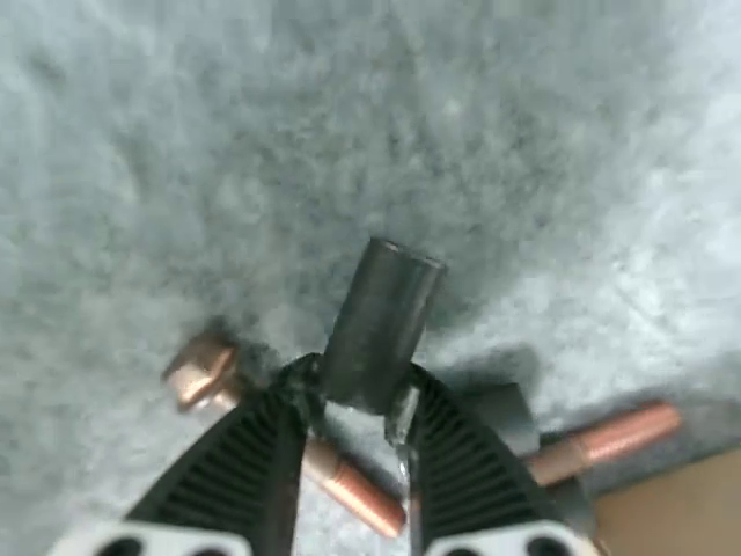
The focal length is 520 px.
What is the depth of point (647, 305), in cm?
13.5
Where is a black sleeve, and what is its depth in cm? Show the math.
Position in the image: (380, 320)
Edge pixels: (348, 405), (409, 249)
Span in the image = √((409 − 348)² + (405 − 249)²) = 168 px
True span ≈ 3.6 cm
Depth = focal length × true span ÷ span in the image = 520 × 3.6 ÷ 168 = 11.1 cm
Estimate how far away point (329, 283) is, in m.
0.124
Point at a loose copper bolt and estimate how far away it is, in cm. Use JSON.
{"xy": [206, 371], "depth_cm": 11.3}
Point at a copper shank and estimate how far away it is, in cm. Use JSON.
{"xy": [608, 439], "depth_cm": 13.8}
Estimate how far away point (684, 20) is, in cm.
11.4
